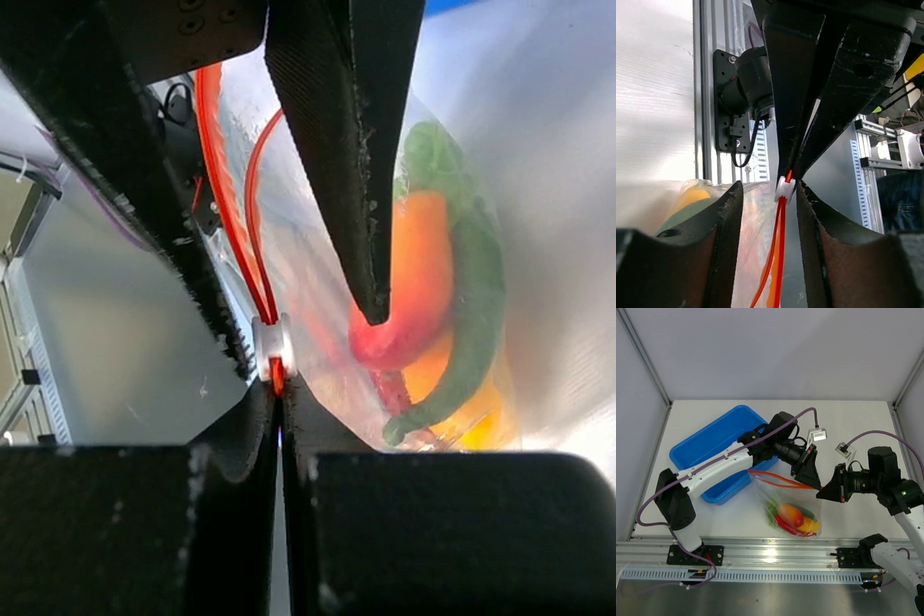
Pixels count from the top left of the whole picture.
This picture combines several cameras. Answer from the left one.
Estimate the distance from the camera to the green pepper @ x=474, y=302.
=> ~14.1 inches
camera distance: the surface at x=39, y=242 less than the surface at x=534, y=389?
=> no
How far is the surface at x=306, y=445 located from the green pepper @ x=474, y=302?
=> ~11.8 inches
The surface at x=566, y=189 to the surface at x=39, y=242, how far?
=> ~33.9 inches
